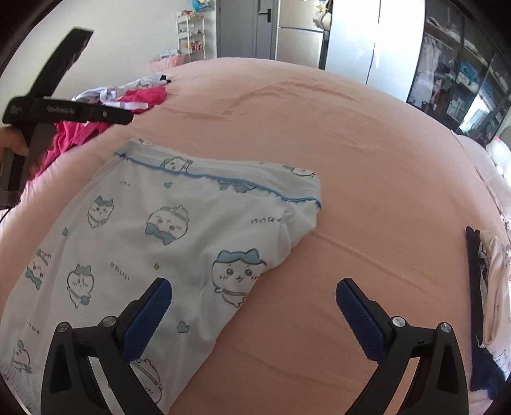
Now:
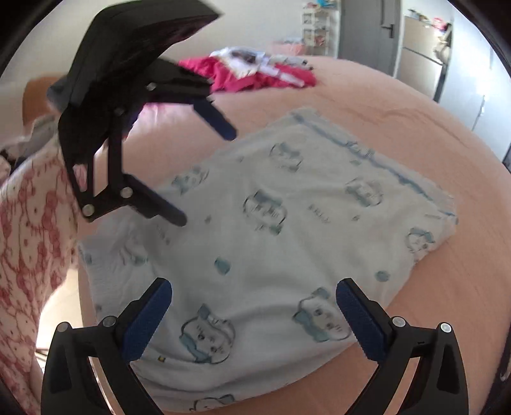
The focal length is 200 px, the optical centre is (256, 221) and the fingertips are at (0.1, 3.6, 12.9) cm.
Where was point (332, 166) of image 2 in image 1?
[141, 201]
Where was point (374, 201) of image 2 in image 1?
[180, 232]
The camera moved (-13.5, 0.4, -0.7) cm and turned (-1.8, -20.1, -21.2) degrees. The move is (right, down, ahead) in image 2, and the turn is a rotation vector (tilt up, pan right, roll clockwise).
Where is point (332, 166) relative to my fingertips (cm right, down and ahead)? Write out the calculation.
Match in image 1: (141, 201)
Lens distortion: too large to triangulate
Depth by eye ≈ 20.0 cm
Right of the camera ≈ 8.2 cm
Down from the camera ≈ -6.0 cm
From the fingertips = (right, down, depth) - fingertips = (8.2, -6.0, 20.0) - (0.1, 3.6, 12.9) = (8.1, -9.6, 7.1) cm
Between the fingers? no
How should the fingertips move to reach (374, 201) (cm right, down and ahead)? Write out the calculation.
Match in image 1: (180, 232)
Lens distortion: too large to triangulate
Depth by eye ≈ 17.1 cm
Right of the camera ≈ 11.5 cm
Down from the camera ≈ -2.0 cm
From the fingertips = (right, down, depth) - fingertips = (11.5, -2.0, 17.1) - (0.1, 3.6, 12.9) = (11.4, -5.6, 4.2) cm
Between the fingers? no
